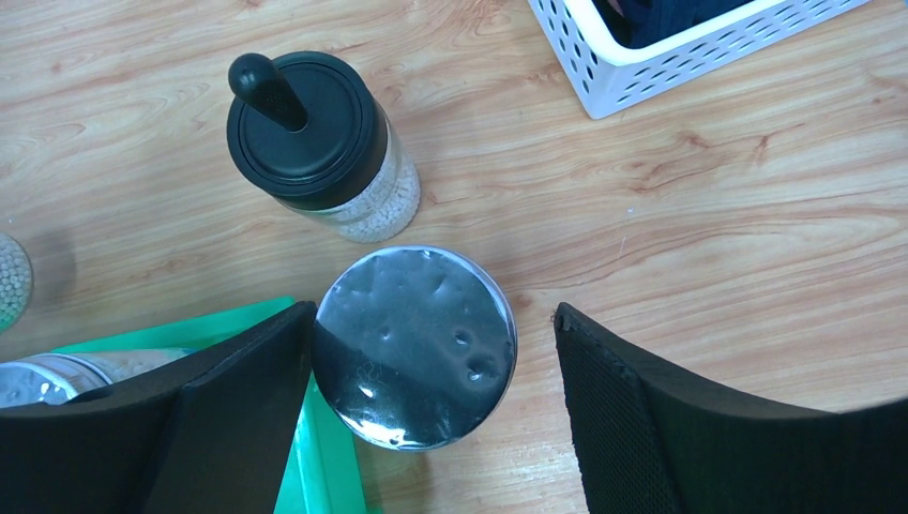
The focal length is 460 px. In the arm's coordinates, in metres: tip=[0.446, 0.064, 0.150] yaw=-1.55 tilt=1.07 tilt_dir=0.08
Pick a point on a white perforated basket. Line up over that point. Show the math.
White perforated basket: at (619, 75)
Spot straight below the gripper: (431, 314)
Gap right in the picture ~ 0.080 m
Gap up in the picture ~ 0.116 m
Picture right, in the arm's axes = (cos(yaw), sin(yaw)) = (cos(-1.55), sin(-1.55)) = (0.021, -1.000)
Picture up, in the arm's axes = (-sin(yaw), cos(yaw)) = (1.000, 0.021)
Move = gap right * picture right + gap up * picture up = 0.080 * (0.021, -1.000) + 0.116 * (1.000, 0.021) = (0.118, -0.078) m
Goal = tip + move = (0.446, 0.064) + (0.118, -0.078) = (0.564, -0.014) m
Distance to move = sqrt(0.118**2 + (-0.078)**2) = 0.141 m
Lined up already (within 0.02 m)? 0.141 >= 0.02, so no
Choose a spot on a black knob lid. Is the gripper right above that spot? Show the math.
Black knob lid: at (259, 86)
Spot straight below the gripper: (431, 314)
Gap right in the picture ~ -0.053 m
Gap up in the picture ~ 0.072 m
Picture right, in the arm's axes = (cos(yaw), sin(yaw)) = (cos(-1.55), sin(-1.55)) = (0.021, -1.000)
Picture up, in the arm's axes = (-sin(yaw), cos(yaw)) = (1.000, 0.021)
Move = gap right * picture right + gap up * picture up = -0.053 * (0.021, -1.000) + 0.072 * (1.000, 0.021) = (0.071, 0.055) m
Goal = tip + move = (0.446, 0.064) + (0.071, 0.055) = (0.517, 0.119) m
Distance to move = sqrt(0.071**2 + 0.055**2) = 0.090 m
Lined up (within 0.02 m)? 0.090 >= 0.02, so no
